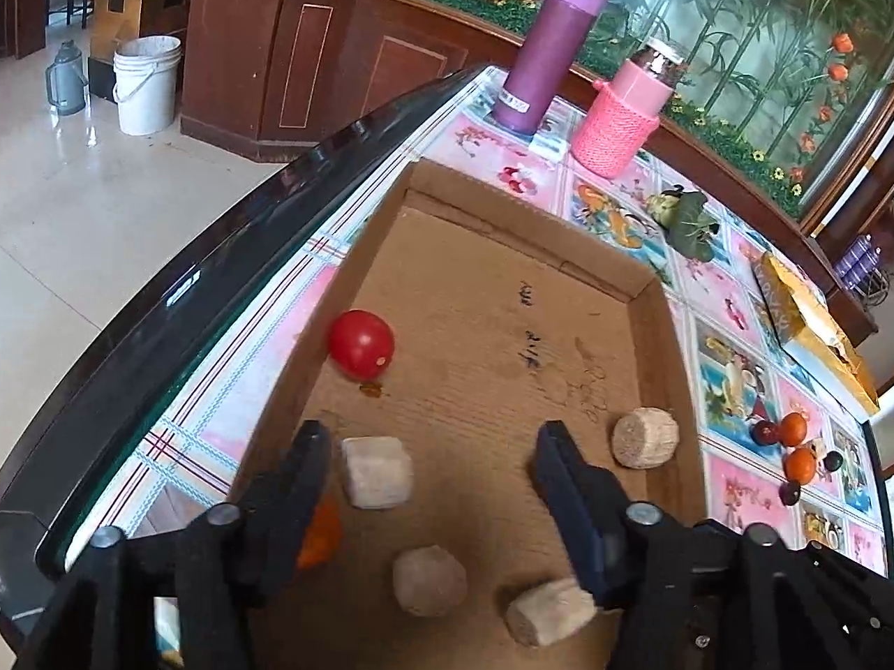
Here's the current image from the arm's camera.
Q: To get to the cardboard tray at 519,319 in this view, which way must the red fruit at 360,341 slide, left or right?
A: right
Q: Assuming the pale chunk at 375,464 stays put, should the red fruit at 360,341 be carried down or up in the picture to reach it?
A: down
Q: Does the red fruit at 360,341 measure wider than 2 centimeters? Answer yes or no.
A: yes
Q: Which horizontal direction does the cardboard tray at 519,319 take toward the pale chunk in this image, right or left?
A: left
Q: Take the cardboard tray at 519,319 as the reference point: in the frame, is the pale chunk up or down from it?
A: down
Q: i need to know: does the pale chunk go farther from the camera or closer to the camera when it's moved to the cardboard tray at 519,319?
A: farther
